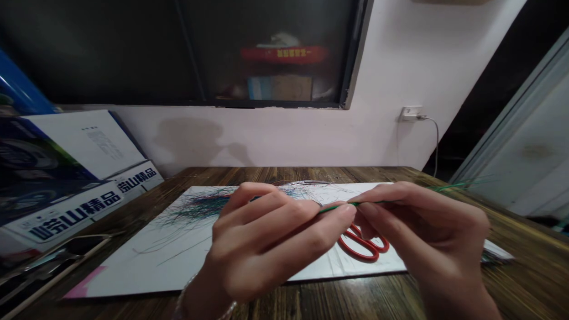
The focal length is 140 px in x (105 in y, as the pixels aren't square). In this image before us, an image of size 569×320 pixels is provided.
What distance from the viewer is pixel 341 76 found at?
0.597m

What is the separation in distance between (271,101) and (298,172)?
454 millimetres

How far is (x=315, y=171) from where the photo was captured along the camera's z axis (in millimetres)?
709

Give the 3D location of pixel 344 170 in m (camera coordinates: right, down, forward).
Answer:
(0.308, 0.070, 0.720)

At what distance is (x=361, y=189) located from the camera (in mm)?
506

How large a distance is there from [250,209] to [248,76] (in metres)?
0.749

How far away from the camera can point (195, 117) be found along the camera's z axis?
66.9cm

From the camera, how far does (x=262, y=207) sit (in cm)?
8.5

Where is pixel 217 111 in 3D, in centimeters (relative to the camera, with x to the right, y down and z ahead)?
(-28.8, -27.4, 65.0)

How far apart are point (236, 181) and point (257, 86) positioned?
21.40 inches

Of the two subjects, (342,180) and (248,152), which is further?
(248,152)

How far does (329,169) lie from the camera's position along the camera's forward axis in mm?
734

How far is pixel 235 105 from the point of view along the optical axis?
658 millimetres

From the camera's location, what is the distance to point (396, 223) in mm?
87

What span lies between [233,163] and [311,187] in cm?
44.4

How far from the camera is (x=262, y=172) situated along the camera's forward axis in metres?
0.708

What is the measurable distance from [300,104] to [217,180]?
57.4 centimetres

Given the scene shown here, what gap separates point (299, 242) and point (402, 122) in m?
0.848

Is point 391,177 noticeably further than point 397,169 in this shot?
No

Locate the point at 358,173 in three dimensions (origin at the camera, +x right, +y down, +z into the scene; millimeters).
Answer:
(368, 87, 685)
